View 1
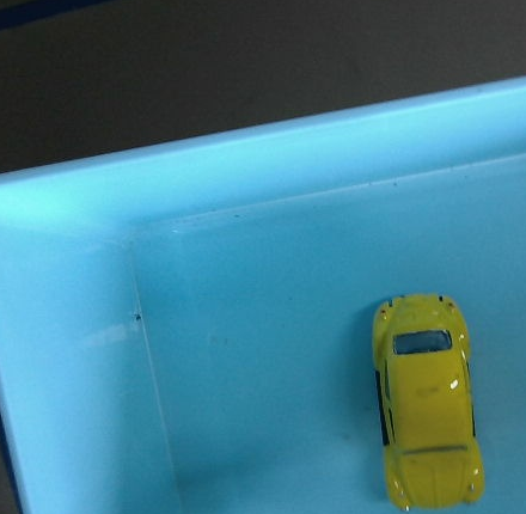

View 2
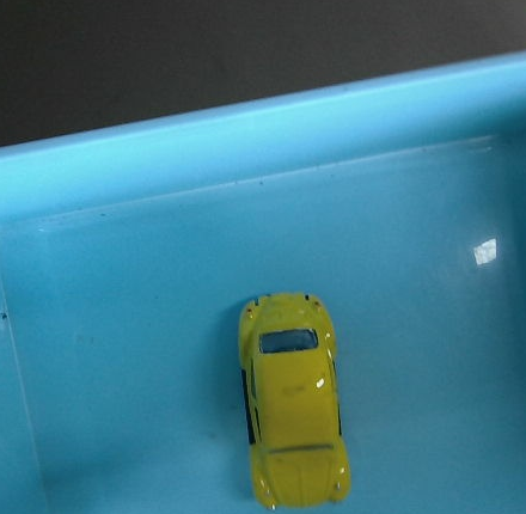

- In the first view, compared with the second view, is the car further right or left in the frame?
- right
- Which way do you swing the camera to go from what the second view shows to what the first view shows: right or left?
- left
